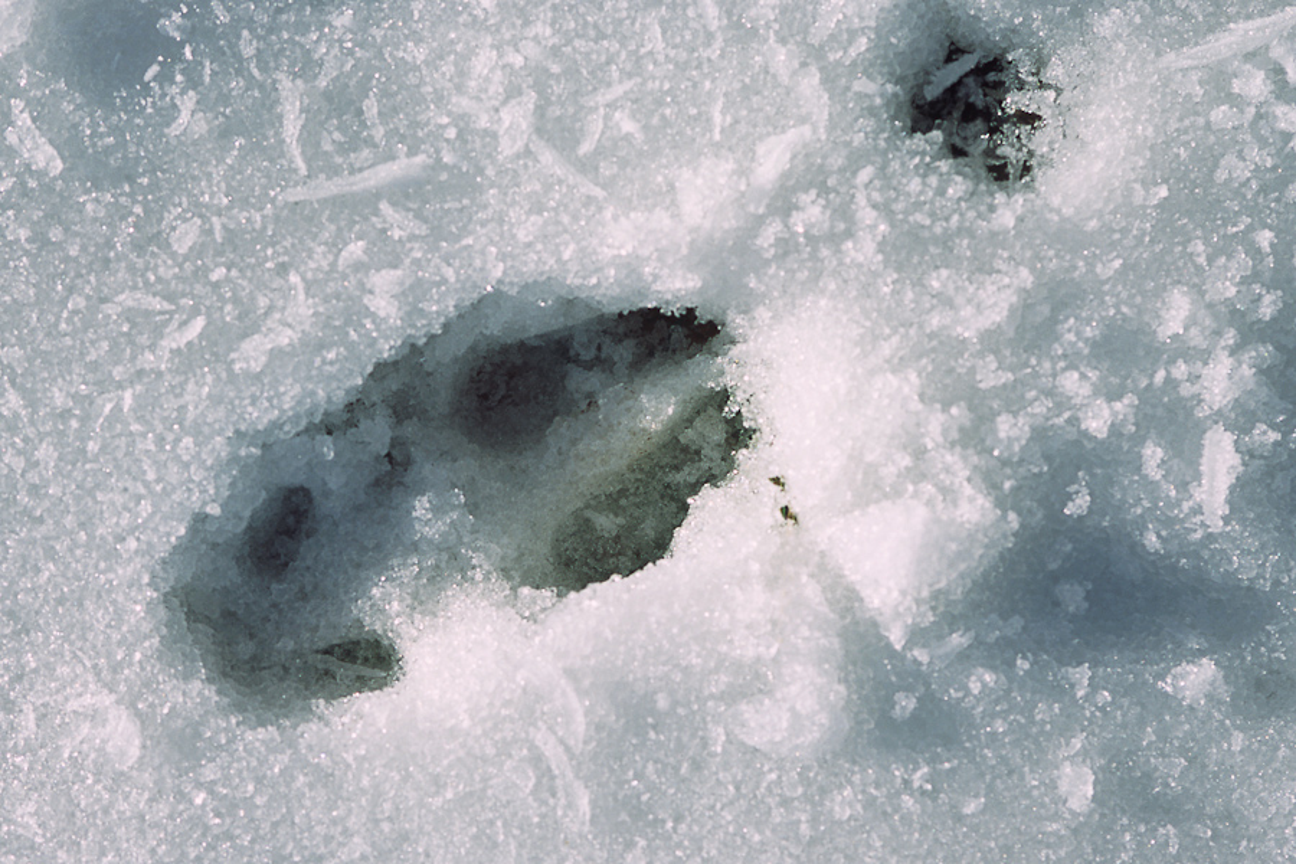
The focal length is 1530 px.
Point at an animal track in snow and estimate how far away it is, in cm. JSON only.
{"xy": [458, 487], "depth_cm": 29.8}
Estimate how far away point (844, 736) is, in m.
0.282
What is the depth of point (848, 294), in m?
0.281
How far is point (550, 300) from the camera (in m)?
0.288
